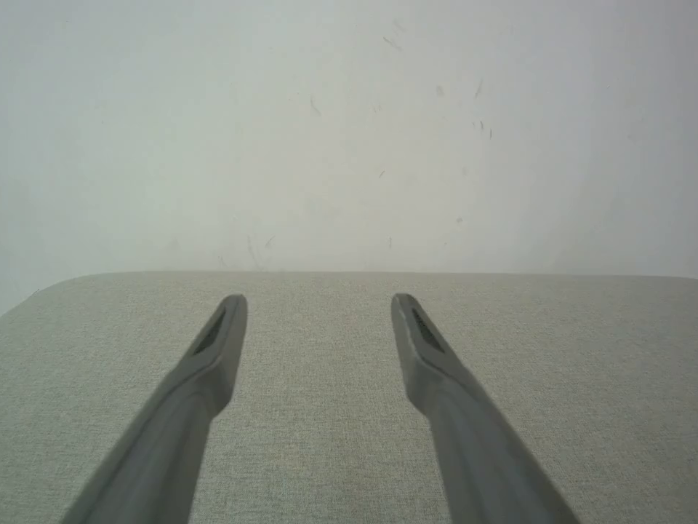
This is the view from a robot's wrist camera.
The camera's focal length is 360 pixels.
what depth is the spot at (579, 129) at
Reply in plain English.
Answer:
Measured from the camera, the spot at (579, 129) is 61.1 cm away.
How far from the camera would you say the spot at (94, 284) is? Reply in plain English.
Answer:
The z-distance from the camera to the spot at (94, 284) is 48.3 cm.
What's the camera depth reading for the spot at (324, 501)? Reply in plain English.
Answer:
The distance from the camera to the spot at (324, 501) is 22.2 cm.
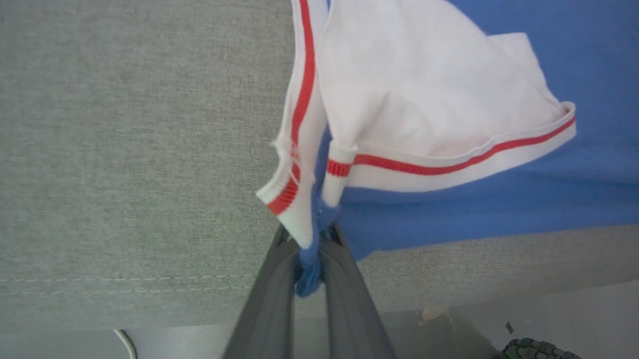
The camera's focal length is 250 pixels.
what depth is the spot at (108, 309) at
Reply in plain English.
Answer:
Measured from the camera, the spot at (108, 309) is 10.9 cm away.
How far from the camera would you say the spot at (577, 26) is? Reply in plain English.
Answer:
The z-distance from the camera to the spot at (577, 26) is 14.9 cm.
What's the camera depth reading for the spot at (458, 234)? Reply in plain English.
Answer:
The distance from the camera to the spot at (458, 234) is 13.2 cm.
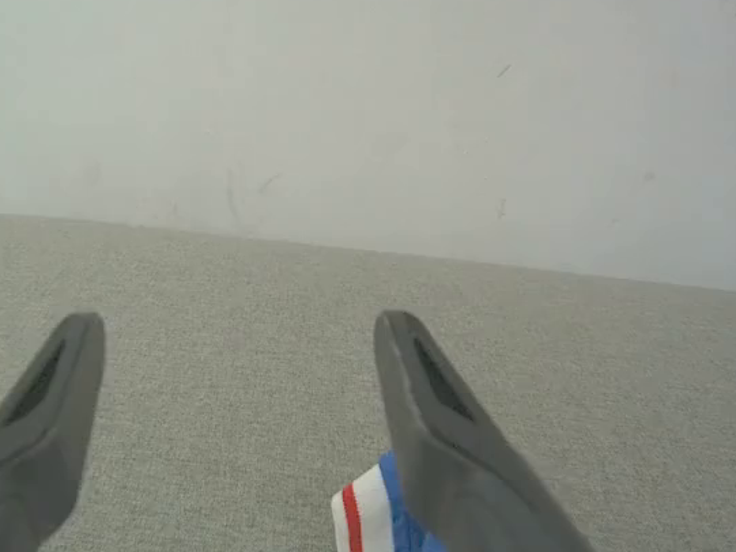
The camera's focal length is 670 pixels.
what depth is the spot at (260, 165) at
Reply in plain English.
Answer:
Measured from the camera, the spot at (260, 165) is 63.3 cm away.
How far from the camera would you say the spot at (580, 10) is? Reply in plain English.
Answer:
The z-distance from the camera to the spot at (580, 10) is 57.4 cm.
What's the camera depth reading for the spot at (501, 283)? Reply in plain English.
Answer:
The distance from the camera to the spot at (501, 283) is 47.7 cm.
